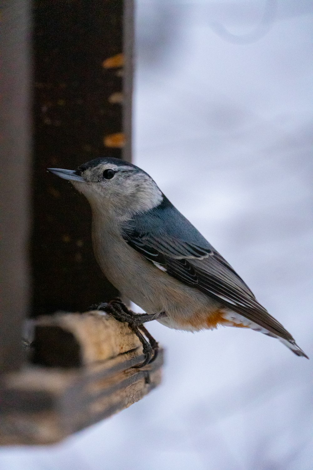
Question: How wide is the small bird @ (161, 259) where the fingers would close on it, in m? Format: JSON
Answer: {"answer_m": 0.049}

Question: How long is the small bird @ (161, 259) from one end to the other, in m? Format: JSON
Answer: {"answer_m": 0.130}

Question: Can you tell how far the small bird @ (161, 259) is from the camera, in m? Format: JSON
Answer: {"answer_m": 0.305}

